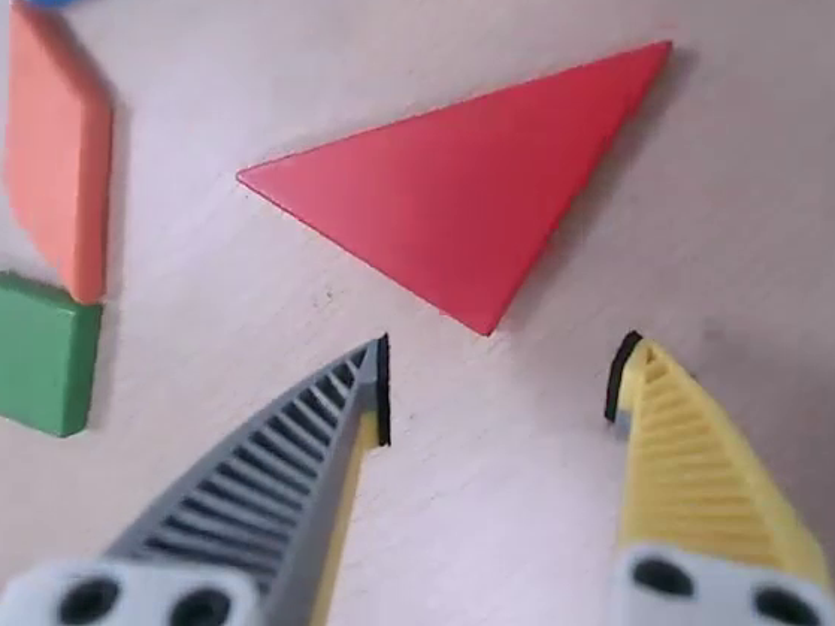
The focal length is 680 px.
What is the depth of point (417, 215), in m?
0.144
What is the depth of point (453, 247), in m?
0.143
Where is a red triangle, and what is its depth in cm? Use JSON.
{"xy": [450, 196], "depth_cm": 14.2}
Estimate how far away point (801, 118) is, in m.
0.129
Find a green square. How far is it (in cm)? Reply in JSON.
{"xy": [29, 356], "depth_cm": 17.5}
